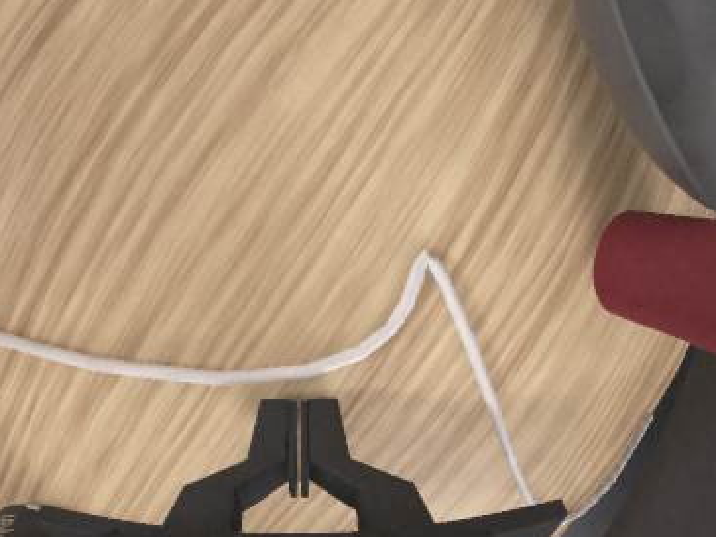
1. Could you check if the bowl seen at (679, 26) is closer to the camera than 300 mm?
yes
2. Let me know whether the cylinder seen at (701, 282) is farther from the camera than 200 mm.
no
3. What's the depth to the spot at (663, 382) in millimetres?
approx. 186 mm
4. Quick one: how much further out is the spot at (551, 437) than the spot at (272, 284) in millimetres?
approx. 41 mm
